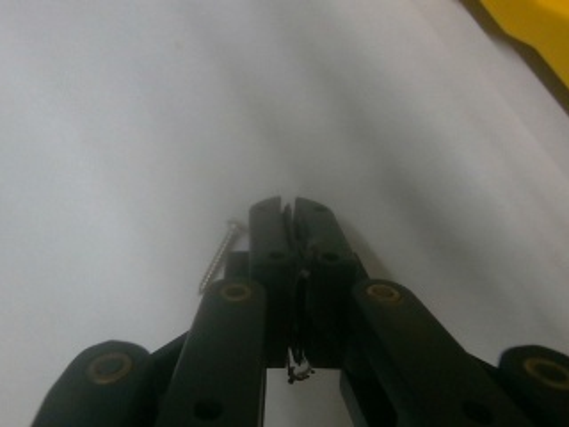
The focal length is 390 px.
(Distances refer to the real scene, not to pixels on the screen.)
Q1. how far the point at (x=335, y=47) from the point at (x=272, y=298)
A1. 96mm

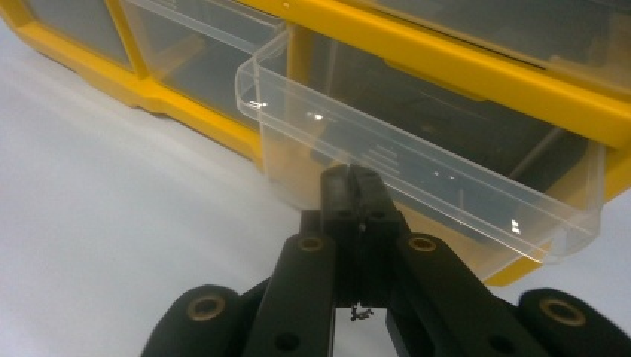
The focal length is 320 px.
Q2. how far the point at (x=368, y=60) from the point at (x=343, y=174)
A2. 57mm

